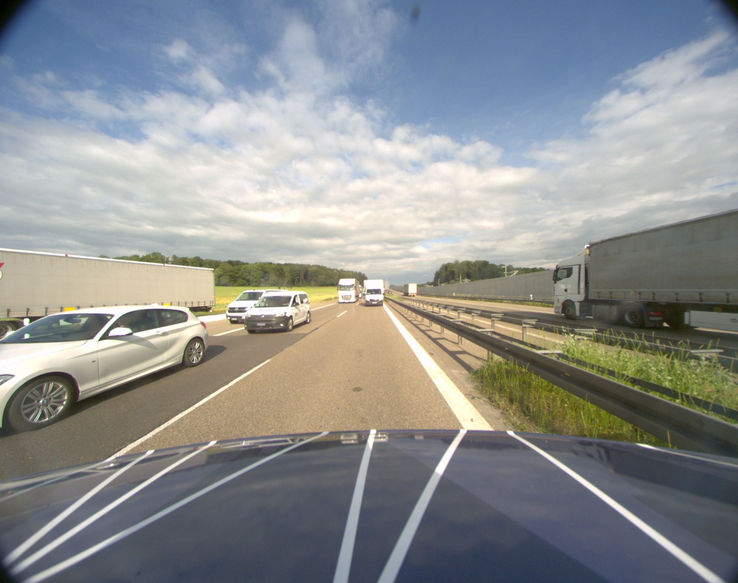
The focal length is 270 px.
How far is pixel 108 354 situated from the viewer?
4115mm

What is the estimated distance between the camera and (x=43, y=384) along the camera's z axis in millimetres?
3300

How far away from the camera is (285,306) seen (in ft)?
42.9

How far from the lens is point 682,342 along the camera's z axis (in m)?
8.44

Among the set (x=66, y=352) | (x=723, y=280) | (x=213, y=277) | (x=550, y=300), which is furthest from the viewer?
(x=550, y=300)

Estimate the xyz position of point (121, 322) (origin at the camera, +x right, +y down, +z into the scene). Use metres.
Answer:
(-4.24, 0.54, 4.64)

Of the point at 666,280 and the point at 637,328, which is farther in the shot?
the point at 637,328

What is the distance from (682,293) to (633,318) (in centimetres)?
220

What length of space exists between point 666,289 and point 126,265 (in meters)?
27.0

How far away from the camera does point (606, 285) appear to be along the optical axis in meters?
12.2

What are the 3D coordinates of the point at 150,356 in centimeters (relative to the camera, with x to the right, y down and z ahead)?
(-393, 117, 485)

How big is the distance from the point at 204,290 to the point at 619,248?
2692 cm

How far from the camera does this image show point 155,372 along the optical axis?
195 inches

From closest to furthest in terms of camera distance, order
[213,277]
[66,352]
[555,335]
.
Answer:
1. [66,352]
2. [555,335]
3. [213,277]

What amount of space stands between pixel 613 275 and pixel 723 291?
3.95 meters

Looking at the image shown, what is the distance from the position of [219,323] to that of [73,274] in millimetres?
7381

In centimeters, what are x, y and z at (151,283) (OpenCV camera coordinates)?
(-1460, -53, 1820)

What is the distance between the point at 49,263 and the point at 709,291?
27499 millimetres

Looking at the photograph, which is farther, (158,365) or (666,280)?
(666,280)

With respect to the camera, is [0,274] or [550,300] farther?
[550,300]

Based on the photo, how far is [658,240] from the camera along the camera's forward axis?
9.93 meters

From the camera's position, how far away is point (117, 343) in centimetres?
417

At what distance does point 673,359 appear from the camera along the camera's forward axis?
3.81m
